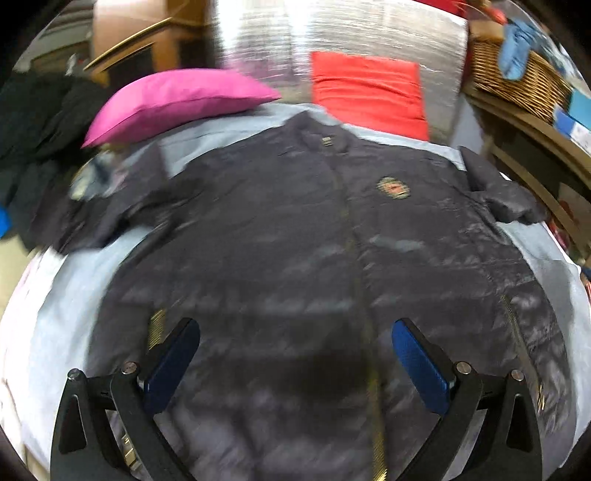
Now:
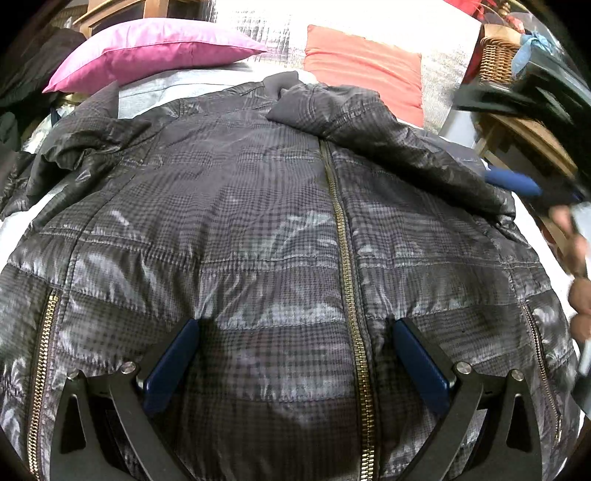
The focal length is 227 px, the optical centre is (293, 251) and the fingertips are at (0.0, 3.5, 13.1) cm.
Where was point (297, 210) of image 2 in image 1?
[321, 243]
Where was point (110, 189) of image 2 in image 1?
[185, 237]
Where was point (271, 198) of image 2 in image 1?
[303, 236]
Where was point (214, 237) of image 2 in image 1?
[264, 269]
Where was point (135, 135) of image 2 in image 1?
[191, 190]
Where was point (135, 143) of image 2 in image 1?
[192, 197]
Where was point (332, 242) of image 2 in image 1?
[346, 263]
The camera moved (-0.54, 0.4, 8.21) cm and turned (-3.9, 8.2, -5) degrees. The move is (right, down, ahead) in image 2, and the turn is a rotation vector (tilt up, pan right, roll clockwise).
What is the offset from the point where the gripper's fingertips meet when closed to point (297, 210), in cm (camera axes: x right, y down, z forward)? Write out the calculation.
Match in image 1: (321, 243)
Lens distortion: small
Without the rotation = (321, 243) rotated by (3.9, -8.2, 5) degrees = (290, 229)
Shift in y = 229 − 210 = 19 px
Pixels from centre = 229 − 251 = -22 px
Depth = (focal length × move down − pixels from centre × move ahead) / shift = (227 × 0.4 − (-22) × 8.21) / 19 = (90.8 − (-180.62)) / 19 = 271.42 / 19 = 14.3 cm
Right of the camera = (x − centre x) × depth / focal length = (297 − 293) × 14.3 / 227 = 0.3 cm
Down from the camera = (y − centre y) × depth / focal length = (210 − 251) × 14.3 / 227 = -2.6 cm
From the fingertips = (right, down, depth) − fingertips = (0.3, -2.6, 14.3) − (0.0, 3.5, 13.1) = (0.3, -6.1, 1.2) cm
Would the fingertips close on that exact spot? no
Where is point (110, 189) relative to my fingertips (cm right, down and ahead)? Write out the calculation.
Match in image 1: (185, 237)
Lens distortion: too large to triangulate
Depth by eye ≈ 13.1 cm
Right of the camera ≈ -14.5 cm
Down from the camera ≈ -5.0 cm
From the fingertips = (right, down, depth) − fingertips = (-14.5, -5.0, 13.1) − (0.0, 3.5, 13.1) = (-14.5, -8.5, 0.0) cm
Would the fingertips close on that exact spot? no
